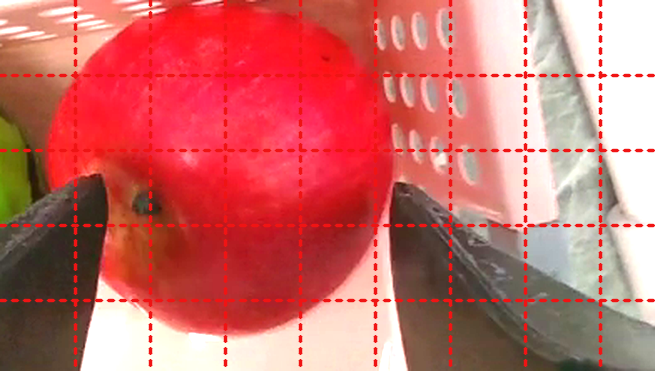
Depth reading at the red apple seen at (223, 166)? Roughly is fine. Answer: 140 mm
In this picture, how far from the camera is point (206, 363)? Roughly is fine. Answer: 226 mm
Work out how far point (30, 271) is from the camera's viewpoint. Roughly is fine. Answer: 104 mm
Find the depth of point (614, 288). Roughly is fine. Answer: 246 mm
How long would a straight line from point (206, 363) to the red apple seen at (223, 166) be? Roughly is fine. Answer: 106 mm
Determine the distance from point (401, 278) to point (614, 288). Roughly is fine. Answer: 131 mm
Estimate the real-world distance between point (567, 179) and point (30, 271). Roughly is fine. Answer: 179 mm
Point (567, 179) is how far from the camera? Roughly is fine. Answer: 237 mm
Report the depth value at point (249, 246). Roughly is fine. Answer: 145 mm
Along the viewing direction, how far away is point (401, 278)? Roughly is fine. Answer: 143 mm
